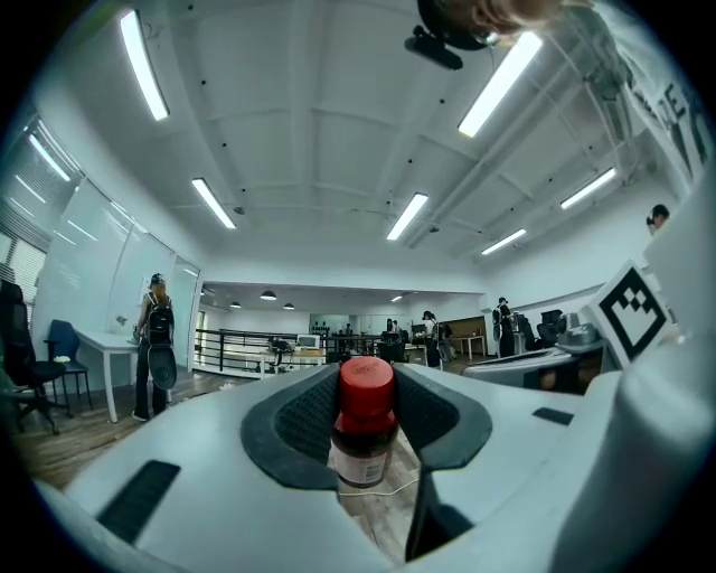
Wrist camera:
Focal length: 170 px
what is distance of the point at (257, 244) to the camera 3.71 m
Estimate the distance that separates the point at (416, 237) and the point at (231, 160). 4.25 m
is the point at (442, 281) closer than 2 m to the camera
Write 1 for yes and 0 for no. 0
